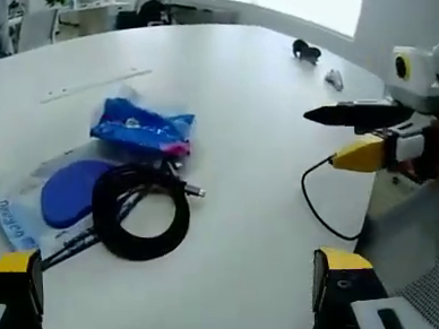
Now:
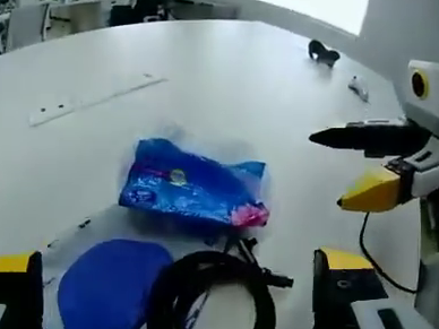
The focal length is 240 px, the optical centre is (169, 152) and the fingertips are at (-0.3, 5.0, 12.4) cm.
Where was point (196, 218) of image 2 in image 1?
[138, 146]
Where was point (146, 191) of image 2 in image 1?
[108, 129]
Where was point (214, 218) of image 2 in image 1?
[151, 146]
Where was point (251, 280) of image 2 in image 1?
[173, 189]
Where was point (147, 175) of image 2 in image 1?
[110, 120]
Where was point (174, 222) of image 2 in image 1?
[127, 152]
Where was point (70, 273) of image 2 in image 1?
[52, 178]
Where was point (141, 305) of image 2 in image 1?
[91, 198]
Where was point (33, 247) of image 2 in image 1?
[33, 165]
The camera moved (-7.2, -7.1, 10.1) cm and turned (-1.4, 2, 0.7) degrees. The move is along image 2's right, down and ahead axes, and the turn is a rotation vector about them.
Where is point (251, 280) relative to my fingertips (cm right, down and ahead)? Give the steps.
Match in image 1: (173, 189)
Lens distortion: too large to triangulate
Depth ≈ 16.8 cm
Right of the camera ≈ 6.7 cm
Down from the camera ≈ 10.5 cm
Offset = (right, down, depth) - fingertips = (6.7, 10.5, 16.8) - (-0.3, 5.0, 12.4) = (7.0, 5.5, 4.4) cm
Is that point where the fingertips would close? no
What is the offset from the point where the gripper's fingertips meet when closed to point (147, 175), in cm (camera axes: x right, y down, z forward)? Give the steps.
Match in image 1: (110, 120)
Lens distortion: small
Corrected for the turn = (110, 120) rotated by (1.4, -2, -0.7) degrees = (100, 114)
Disparity in y = 114 - 175 = -61 px
Pixels from centre = 114 - 152 = -38 px
Depth = (focal length * move down - pixels from centre * move ahead) / disparity = (240 * (-7.1) - (-38) * 10.1) / (-61) = (-1704 - (-383.8)) / (-61) = -1320.2 / (-61) = 21.6 cm
Right of the camera = (x - centre x) * depth / focal length = (147 - 169) * 21.6 / 240 = -2.0 cm
Down from the camera = (y - centre y) * depth / focal length = (175 - 152) * 21.6 / 240 = 2.1 cm
Offset = (right, down, depth) - fingertips = (-2.0, 2.1, 21.6) - (-0.3, 5.0, 12.4) = (-1.7, -2.9, 9.2) cm
Is that point where the fingertips would close? no
